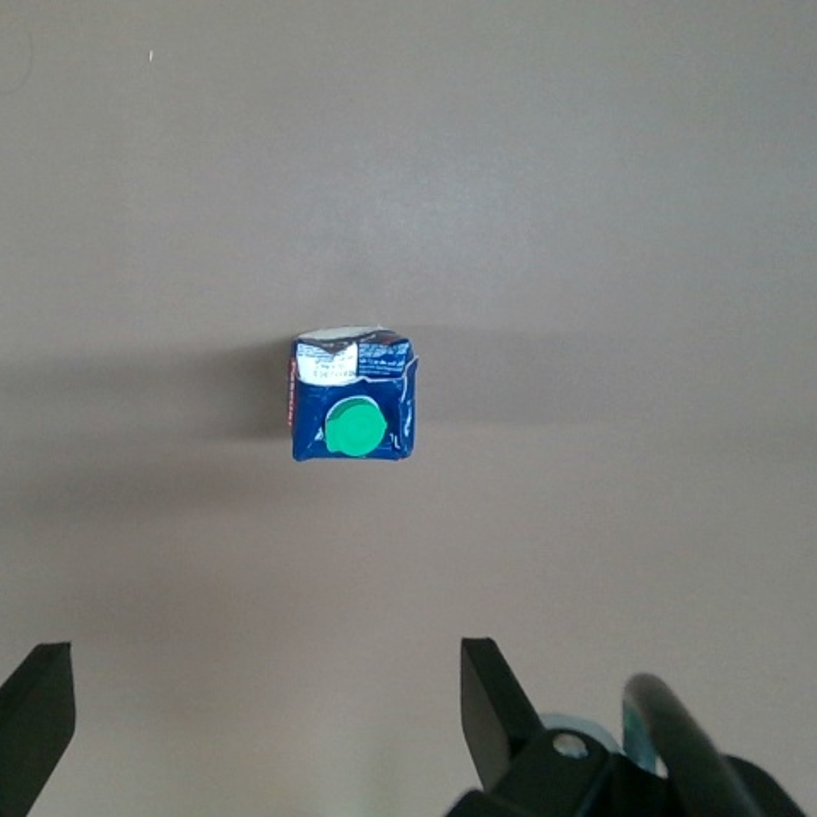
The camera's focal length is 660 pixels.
The distance from the fingertips to the dark-blue milk carton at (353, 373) is 0.214 metres.
